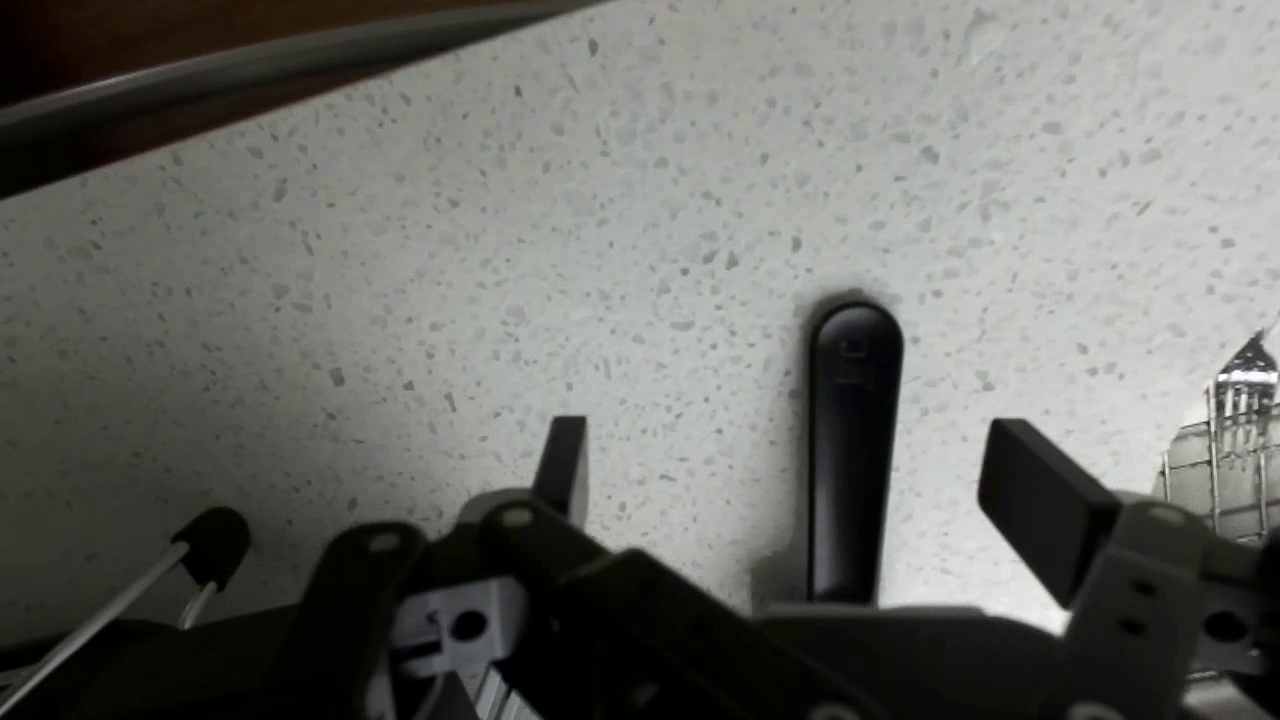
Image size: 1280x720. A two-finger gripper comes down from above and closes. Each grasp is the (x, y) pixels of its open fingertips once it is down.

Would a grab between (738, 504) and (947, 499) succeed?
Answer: Yes

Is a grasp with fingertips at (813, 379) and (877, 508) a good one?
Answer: No

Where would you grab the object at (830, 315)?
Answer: [[764, 446], [929, 445]]

